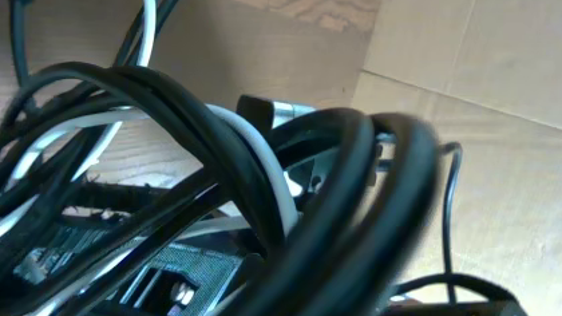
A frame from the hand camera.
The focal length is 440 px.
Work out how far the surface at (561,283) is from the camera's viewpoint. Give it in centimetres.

approx. 76.6 centimetres

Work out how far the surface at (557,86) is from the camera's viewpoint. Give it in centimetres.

approx. 71.4 centimetres

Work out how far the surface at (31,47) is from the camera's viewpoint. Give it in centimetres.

approx. 25.6 centimetres

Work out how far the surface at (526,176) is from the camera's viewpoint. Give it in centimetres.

approx. 76.4 centimetres

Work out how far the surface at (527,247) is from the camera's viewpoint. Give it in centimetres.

approx. 78.3 centimetres

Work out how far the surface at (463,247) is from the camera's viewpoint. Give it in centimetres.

approx. 83.7 centimetres

